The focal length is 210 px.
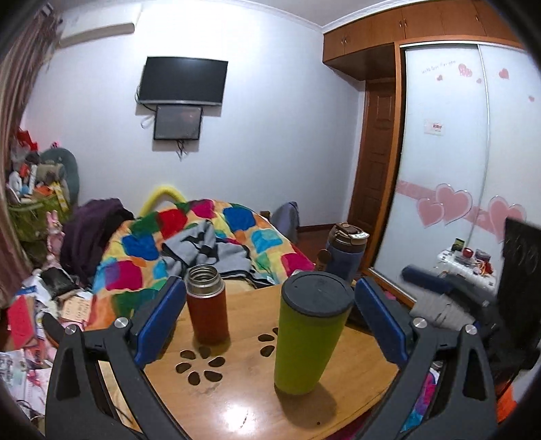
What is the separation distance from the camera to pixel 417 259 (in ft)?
4.07

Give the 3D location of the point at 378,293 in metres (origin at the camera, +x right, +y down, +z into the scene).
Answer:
(0.053, 0.036, 0.089)

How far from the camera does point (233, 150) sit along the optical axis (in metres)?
1.86

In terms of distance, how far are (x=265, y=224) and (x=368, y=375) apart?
0.85 metres

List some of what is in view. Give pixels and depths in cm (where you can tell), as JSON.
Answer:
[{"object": "colourful quilt", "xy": [239, 218], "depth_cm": 104.7}, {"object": "wooden table", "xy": [243, 409]}, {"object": "brown lid", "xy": [349, 233], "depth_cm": 39.8}, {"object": "green cup", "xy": [306, 334], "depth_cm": 15.5}]

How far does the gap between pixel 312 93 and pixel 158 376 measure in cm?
247.3

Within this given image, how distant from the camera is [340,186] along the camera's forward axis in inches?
101.62

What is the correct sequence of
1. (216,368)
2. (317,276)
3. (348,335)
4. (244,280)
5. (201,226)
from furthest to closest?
(201,226)
(244,280)
(348,335)
(216,368)
(317,276)

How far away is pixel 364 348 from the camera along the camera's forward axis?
29.1 cm

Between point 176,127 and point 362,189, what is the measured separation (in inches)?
86.21

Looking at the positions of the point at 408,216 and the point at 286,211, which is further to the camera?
the point at 286,211

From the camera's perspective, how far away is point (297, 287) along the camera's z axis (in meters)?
0.18

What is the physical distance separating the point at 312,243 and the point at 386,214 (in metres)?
0.97

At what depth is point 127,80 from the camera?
118.3 cm

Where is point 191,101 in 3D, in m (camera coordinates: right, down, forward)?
(-0.664, -0.994, 1.475)

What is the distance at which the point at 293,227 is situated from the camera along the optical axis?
2084 mm

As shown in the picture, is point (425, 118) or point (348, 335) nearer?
point (348, 335)

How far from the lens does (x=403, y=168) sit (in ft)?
4.35
